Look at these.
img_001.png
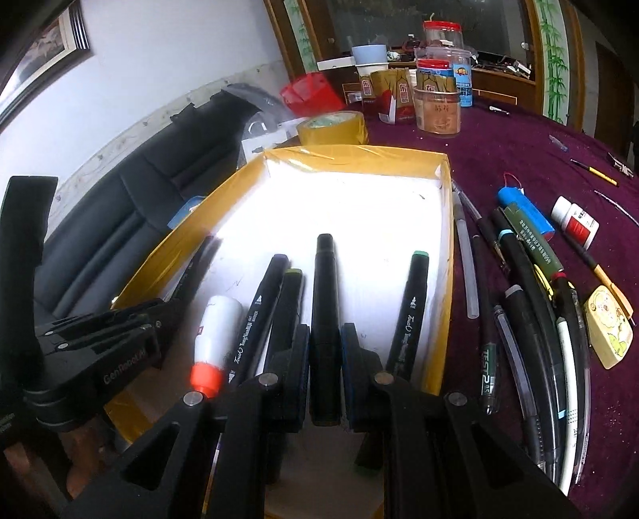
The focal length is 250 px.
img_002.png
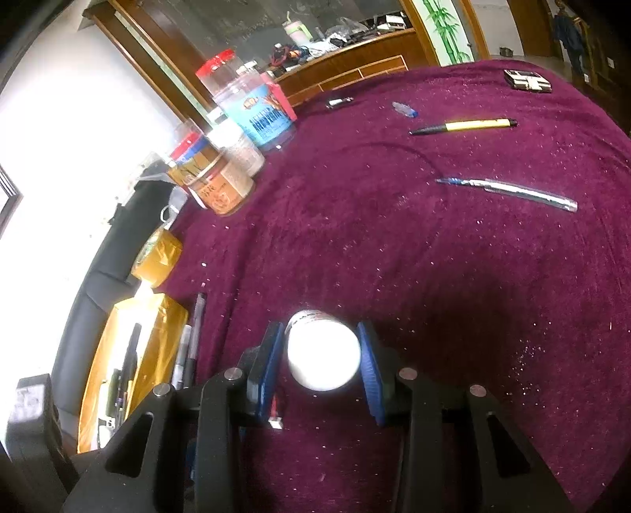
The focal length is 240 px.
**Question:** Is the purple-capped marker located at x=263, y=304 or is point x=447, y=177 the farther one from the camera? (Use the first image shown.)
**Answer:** Point x=447, y=177 is further.

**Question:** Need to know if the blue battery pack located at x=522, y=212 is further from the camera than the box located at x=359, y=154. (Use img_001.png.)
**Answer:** No.

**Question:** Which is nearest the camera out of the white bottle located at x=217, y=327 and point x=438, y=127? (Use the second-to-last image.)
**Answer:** It looks like the white bottle located at x=217, y=327 is nearer.

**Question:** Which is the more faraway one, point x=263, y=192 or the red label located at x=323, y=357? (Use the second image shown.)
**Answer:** That's point x=263, y=192.

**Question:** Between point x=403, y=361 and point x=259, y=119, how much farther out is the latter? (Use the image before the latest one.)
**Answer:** It's 93.3 cm farther away.

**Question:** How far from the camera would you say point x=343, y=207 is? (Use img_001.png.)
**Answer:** 23.2 cm or so.

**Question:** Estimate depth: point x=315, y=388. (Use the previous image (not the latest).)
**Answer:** Its depth is about 9.9 cm.

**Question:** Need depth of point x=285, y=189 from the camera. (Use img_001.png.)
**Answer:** Maybe 27.3 cm.

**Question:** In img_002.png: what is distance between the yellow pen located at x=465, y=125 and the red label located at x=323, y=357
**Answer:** Just about 28.2 cm.

